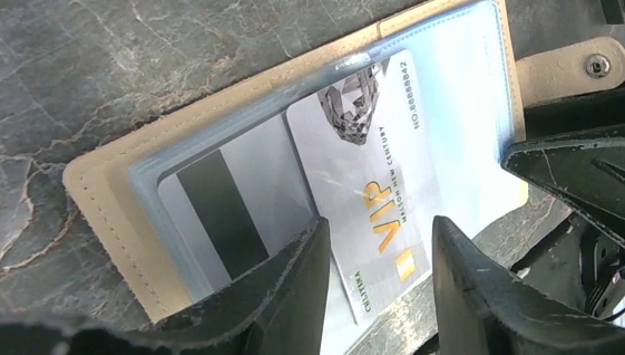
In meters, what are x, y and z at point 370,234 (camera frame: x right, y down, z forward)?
(0.021, 0.020, 0.167)

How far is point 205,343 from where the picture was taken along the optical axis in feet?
0.189

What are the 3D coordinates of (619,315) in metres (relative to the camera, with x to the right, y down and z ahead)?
(0.219, 0.099, 0.315)

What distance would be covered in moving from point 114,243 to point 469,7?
0.139 metres

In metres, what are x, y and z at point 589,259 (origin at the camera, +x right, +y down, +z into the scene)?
(0.170, 0.050, 0.274)

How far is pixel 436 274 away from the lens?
0.130m

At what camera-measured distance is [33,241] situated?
0.124 m

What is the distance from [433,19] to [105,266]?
0.127 meters

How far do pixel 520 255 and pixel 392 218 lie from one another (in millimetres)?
108

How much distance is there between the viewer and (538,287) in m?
0.255

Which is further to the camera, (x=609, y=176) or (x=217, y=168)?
(x=609, y=176)

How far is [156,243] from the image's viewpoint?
5.26 inches

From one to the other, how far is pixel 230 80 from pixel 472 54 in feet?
0.300

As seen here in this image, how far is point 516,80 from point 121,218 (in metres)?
0.150

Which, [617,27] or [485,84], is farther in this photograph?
[617,27]

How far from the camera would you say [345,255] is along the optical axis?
0.162 m

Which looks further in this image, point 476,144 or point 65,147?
point 476,144

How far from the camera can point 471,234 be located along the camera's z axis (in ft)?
0.665

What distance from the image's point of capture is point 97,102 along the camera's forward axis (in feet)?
0.406

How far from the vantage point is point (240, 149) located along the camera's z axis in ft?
0.443

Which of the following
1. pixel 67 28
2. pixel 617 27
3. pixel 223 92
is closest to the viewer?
pixel 67 28

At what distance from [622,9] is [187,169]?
234 millimetres

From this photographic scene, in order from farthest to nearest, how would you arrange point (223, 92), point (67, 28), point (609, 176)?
point (609, 176), point (223, 92), point (67, 28)
